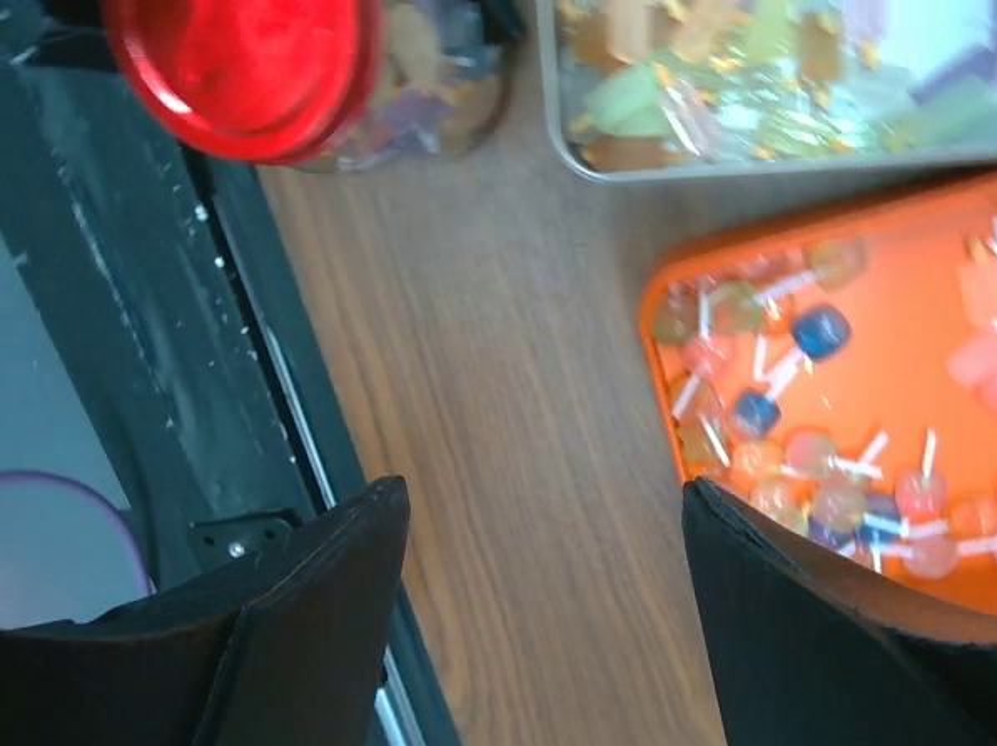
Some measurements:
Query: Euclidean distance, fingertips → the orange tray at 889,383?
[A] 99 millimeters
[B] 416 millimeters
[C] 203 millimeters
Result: [C]
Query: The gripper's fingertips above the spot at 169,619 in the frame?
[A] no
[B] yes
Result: [B]
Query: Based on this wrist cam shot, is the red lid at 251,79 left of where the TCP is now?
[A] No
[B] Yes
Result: [B]
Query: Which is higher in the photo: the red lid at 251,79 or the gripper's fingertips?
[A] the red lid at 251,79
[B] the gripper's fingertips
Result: [A]
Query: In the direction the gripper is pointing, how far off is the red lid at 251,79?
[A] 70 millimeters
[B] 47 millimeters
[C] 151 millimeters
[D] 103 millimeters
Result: [A]
